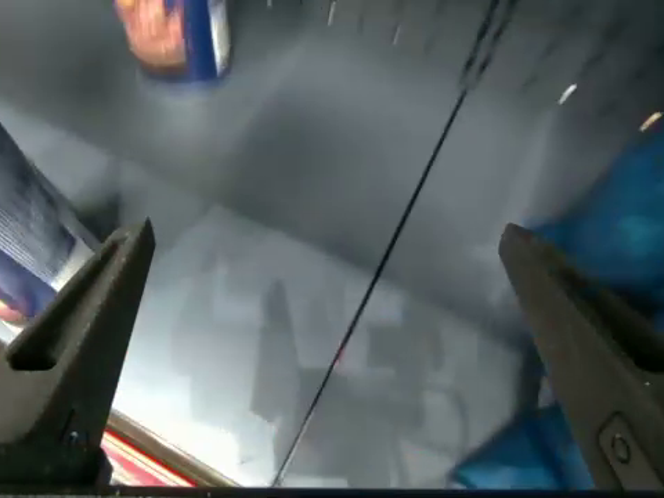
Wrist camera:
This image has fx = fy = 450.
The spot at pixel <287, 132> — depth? about 0.305 meters
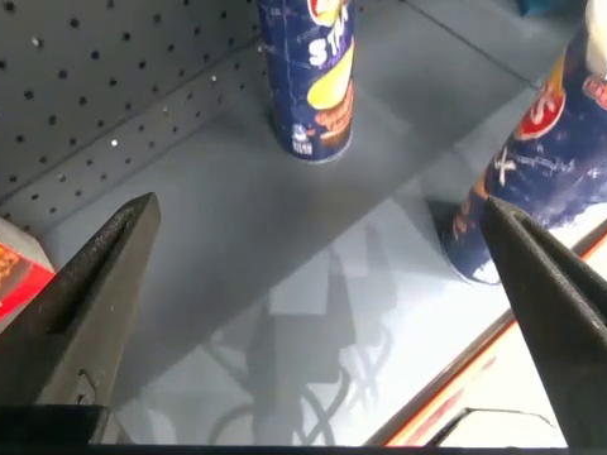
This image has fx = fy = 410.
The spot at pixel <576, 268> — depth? about 0.097 meters
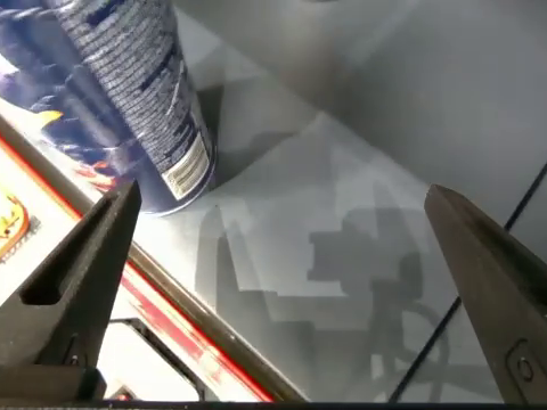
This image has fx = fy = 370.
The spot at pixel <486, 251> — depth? about 0.091 meters
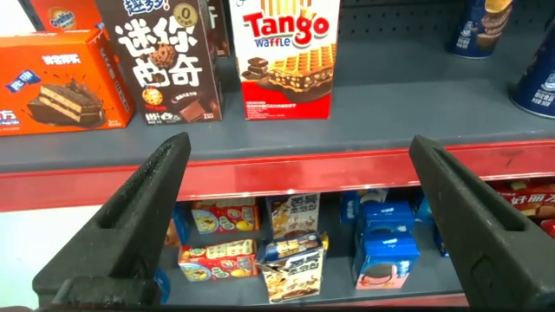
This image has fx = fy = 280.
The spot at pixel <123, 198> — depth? about 0.087 meters
